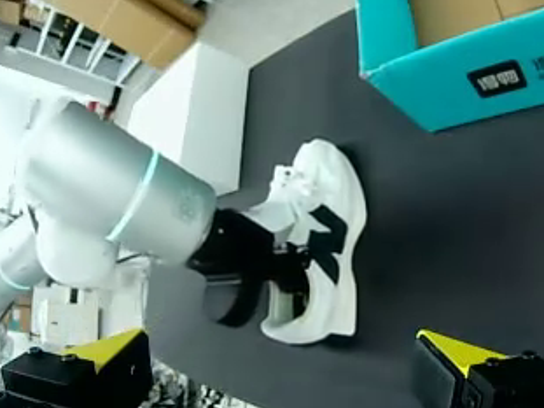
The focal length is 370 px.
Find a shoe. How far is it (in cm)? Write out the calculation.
Position in the image: (313, 209)
Edges: (299, 149), (322, 339)
Size in pixels = √((322 - 299)² + (339 - 149)²) = 191 px
Real size ≈ 26.9 cm
Depth = focal length · real size / size in pixels = 370 · 26.9 / 191 = 52.1 cm
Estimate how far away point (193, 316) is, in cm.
77.0
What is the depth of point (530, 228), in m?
0.336
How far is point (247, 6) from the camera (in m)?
2.660
